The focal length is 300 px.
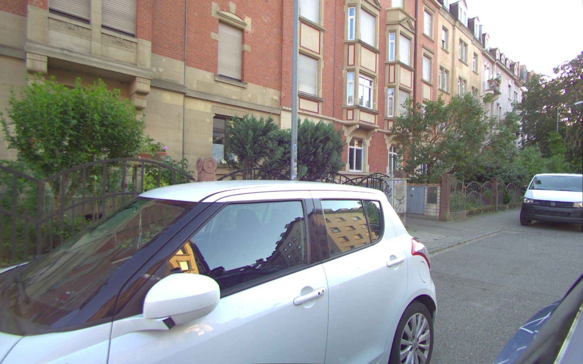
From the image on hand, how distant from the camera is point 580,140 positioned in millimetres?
28541

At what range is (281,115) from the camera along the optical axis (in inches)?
543

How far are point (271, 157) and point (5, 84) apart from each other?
709cm

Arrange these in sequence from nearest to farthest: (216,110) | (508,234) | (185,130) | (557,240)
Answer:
(557,240)
(508,234)
(185,130)
(216,110)

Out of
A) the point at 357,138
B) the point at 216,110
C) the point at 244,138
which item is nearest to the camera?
the point at 244,138

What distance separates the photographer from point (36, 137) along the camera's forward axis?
12.1 ft

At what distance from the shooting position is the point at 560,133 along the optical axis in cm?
2764

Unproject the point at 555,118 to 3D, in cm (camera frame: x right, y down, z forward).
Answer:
(2922, -629, 3287)

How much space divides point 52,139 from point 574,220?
46.0 ft

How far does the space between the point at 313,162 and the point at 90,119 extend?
4.29m

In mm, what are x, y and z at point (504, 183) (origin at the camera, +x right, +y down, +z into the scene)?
(13632, 331, 18927)

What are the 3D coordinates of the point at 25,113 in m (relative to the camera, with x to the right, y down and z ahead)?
(-3.21, -0.77, 3.68)

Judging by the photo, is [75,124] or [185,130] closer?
[75,124]

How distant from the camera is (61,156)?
12.6ft

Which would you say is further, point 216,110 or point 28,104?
point 216,110

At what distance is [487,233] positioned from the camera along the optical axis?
29.1 feet

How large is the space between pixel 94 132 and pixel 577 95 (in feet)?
127

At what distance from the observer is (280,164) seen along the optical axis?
6453mm

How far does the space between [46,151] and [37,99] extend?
61cm

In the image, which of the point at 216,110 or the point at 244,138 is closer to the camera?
the point at 244,138

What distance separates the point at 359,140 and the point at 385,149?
2.22m

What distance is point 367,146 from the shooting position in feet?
60.4

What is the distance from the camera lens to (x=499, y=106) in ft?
114
